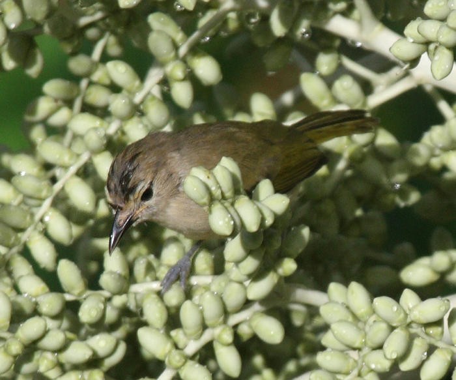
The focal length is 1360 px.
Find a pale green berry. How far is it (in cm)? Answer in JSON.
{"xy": [429, 310], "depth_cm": 49.7}
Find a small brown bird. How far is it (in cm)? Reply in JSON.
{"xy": [206, 146], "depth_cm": 74.6}
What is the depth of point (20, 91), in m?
0.722
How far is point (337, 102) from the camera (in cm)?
60.4
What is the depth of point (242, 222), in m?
0.498
